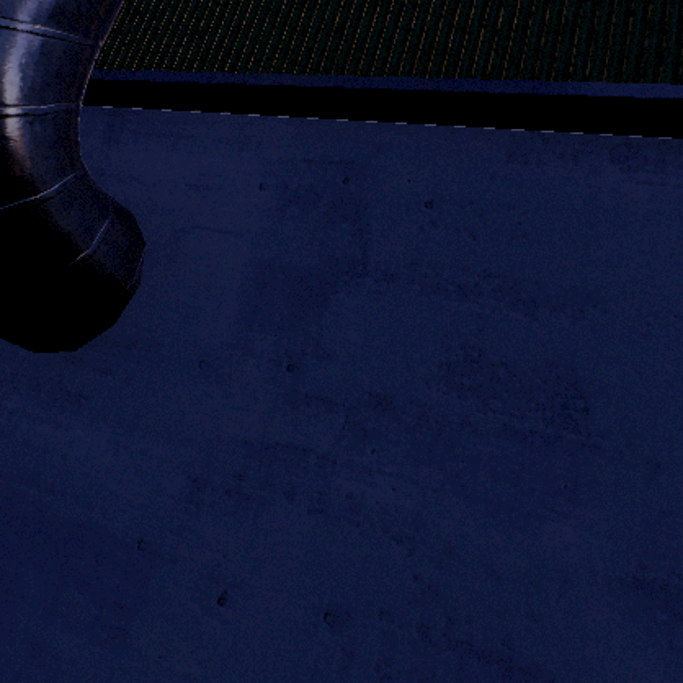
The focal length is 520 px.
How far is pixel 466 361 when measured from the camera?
7.68ft

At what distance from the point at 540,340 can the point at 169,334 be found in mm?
1887

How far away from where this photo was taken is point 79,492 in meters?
2.78

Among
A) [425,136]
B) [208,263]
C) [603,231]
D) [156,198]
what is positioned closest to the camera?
[603,231]

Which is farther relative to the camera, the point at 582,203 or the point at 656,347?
the point at 582,203

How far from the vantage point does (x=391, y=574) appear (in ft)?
7.34

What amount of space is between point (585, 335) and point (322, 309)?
1.22m

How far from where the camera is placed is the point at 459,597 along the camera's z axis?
2139 millimetres

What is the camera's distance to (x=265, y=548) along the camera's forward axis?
242 cm

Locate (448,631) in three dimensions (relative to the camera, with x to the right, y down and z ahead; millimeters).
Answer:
(418, 1104, 2126)

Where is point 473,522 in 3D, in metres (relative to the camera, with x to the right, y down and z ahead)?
(0.54, 0.72, 2.19)

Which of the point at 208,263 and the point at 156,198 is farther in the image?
the point at 156,198

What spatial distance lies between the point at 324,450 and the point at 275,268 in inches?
38.2

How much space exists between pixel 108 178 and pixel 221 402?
1712 millimetres

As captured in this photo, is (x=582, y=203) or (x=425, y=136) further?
(x=425, y=136)

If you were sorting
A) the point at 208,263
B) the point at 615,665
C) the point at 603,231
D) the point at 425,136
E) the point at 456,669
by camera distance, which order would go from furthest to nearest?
1. the point at 208,263
2. the point at 425,136
3. the point at 603,231
4. the point at 456,669
5. the point at 615,665

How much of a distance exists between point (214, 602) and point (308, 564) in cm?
46

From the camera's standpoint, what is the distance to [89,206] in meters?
2.61

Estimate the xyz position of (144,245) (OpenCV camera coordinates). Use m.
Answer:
(-1.14, -0.57, 3.04)

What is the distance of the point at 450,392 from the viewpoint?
2331 millimetres

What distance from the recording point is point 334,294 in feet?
8.59

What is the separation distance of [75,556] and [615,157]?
3210 millimetres

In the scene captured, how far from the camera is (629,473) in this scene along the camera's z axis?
6.73 feet
